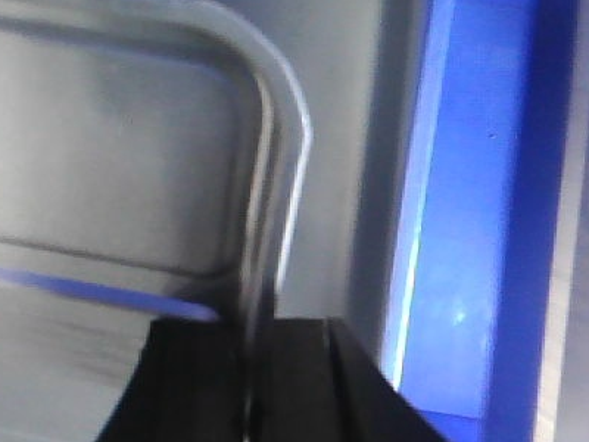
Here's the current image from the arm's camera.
> If you measured from the camera, would the spot at (181, 0) or the spot at (312, 273) be closer?
The spot at (181, 0) is closest.
> How much distance separates the camera from the spot at (64, 426)? In cm, please.
The depth is 16.8 centimeters.
> Work out whether the spot at (143, 145) or the spot at (371, 423) is the more distant one.
I think the spot at (143, 145).
> Can you tell how far the spot at (137, 111) is from the camera? In cm, please.
Maybe 21.9 centimeters.
> Give me the direct distance from the spot at (371, 423) to the spot at (181, 0). In cm, please.
Around 11.9 centimeters.
> The spot at (389, 109) — depth? In cm, please.
Close to 22.9 centimeters.
